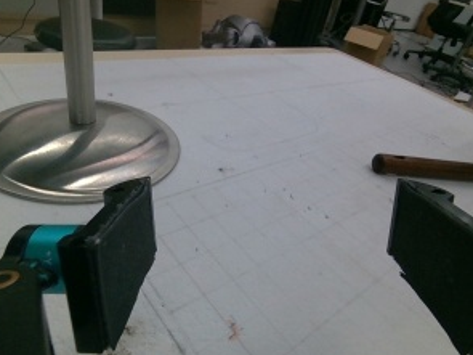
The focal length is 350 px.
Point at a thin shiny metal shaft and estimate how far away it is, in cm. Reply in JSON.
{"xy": [72, 24], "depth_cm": 21.9}
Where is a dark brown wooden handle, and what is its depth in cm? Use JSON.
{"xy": [388, 164], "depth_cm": 32.0}
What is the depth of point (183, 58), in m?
0.484
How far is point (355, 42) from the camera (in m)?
2.760
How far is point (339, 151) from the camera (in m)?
0.348
